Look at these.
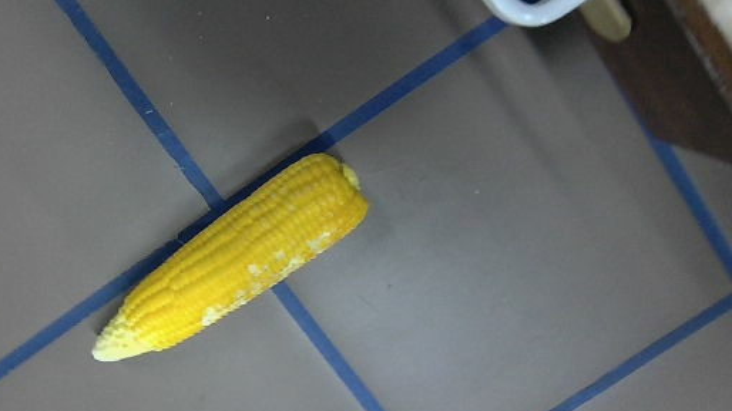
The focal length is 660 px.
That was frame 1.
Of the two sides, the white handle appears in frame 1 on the right.
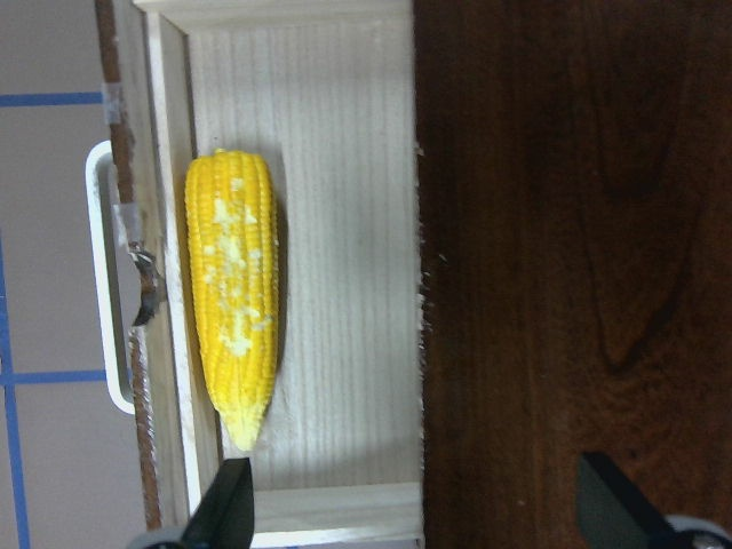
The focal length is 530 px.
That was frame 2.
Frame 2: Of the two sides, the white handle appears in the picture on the left.
